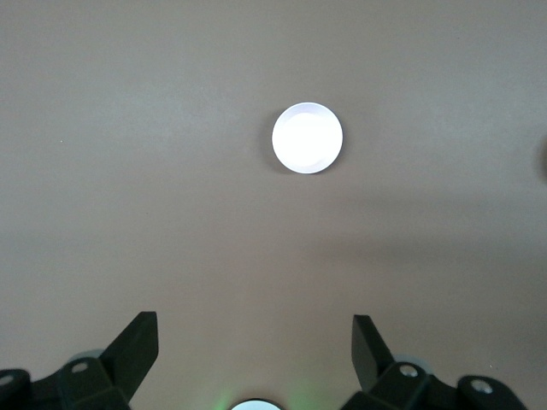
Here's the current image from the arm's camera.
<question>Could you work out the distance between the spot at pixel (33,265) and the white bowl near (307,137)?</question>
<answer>Roughly 60.1 centimeters.</answer>
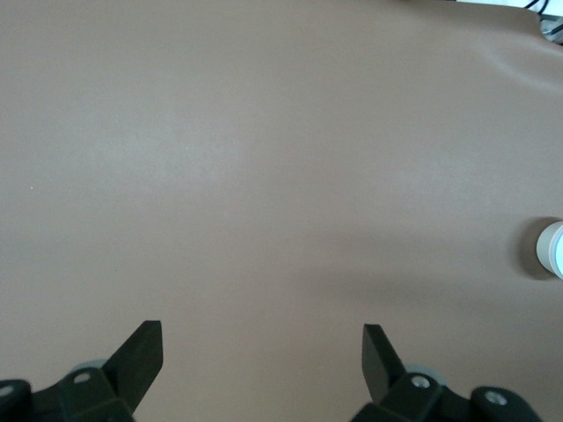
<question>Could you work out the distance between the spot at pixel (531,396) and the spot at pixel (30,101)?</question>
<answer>Roughly 106.7 centimeters.</answer>
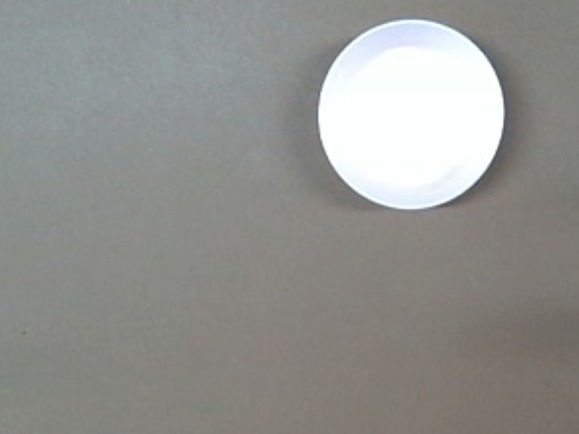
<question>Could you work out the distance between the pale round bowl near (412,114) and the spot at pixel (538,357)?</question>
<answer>Roughly 20.0 centimeters.</answer>
